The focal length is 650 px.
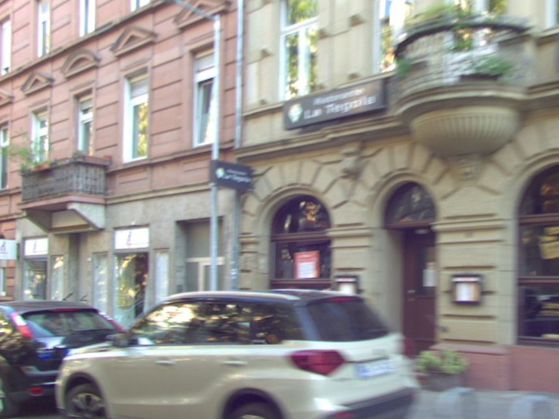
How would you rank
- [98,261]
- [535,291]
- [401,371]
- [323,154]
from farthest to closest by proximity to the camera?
[98,261], [323,154], [535,291], [401,371]

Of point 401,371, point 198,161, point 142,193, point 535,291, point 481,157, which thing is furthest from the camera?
point 142,193

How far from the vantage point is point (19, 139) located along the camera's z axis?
876 inches

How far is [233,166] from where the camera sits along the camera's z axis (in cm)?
1319

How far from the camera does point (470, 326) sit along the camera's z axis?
9.63 metres

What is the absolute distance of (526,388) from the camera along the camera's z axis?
9010mm

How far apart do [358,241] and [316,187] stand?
1.43 meters

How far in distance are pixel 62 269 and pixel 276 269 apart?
331 inches

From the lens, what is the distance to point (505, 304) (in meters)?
9.40

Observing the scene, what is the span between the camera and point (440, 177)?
33.8 feet

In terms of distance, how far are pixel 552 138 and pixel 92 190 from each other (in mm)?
12281

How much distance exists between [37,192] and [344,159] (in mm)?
10339

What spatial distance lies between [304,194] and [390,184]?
2.18m

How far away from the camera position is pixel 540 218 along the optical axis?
938cm

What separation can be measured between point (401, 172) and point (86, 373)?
6218mm

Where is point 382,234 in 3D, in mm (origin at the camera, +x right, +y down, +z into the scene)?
(1845, 437, 11454)

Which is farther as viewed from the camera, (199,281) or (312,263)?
(199,281)

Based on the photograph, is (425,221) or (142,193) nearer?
(425,221)

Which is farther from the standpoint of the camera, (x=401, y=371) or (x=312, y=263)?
(x=312, y=263)

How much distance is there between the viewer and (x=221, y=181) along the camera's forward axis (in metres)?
13.1

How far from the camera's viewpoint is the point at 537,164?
929cm

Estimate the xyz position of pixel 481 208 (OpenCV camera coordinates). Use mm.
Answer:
(3081, -16, 9714)

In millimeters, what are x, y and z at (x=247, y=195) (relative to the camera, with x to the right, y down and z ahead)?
(-636, -266, 13761)
